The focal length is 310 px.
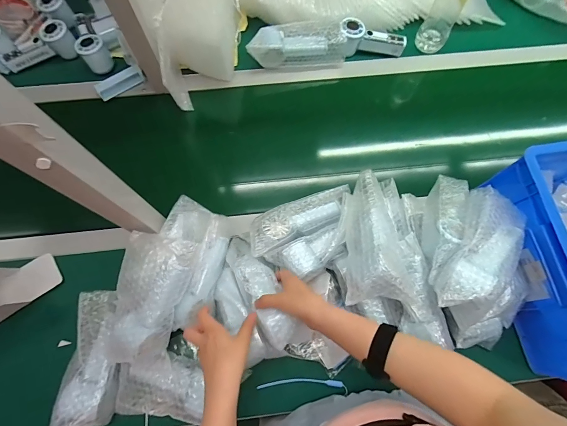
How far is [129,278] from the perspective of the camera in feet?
1.485

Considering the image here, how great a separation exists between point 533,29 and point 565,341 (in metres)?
0.775

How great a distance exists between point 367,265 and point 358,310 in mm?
105

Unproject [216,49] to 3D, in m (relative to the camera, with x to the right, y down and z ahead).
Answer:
(-0.128, -0.311, 0.588)

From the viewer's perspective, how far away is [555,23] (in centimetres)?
75.3

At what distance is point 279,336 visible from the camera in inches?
16.78

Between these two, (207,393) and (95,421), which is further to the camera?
(95,421)

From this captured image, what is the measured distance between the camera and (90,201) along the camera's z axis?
1.213 ft

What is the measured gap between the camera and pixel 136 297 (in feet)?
1.450

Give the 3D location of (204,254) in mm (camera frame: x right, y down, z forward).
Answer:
(-124, 64, 480)

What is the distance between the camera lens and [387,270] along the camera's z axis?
0.429 meters

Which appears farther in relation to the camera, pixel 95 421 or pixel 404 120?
pixel 404 120

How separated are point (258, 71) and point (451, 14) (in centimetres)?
43.2

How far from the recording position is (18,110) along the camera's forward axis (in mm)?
240

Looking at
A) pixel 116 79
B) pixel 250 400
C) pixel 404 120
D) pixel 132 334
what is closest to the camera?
pixel 132 334

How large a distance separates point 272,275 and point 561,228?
415 millimetres

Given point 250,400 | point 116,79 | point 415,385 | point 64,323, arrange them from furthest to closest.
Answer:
point 116,79, point 64,323, point 250,400, point 415,385

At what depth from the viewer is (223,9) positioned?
0.598 m

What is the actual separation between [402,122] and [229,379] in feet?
4.086

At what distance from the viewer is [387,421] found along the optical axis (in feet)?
1.214

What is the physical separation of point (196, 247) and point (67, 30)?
59.0 cm

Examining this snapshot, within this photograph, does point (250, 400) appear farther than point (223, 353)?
Yes

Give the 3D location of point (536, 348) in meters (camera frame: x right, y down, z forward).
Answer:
(0.408, 0.218, 0.497)
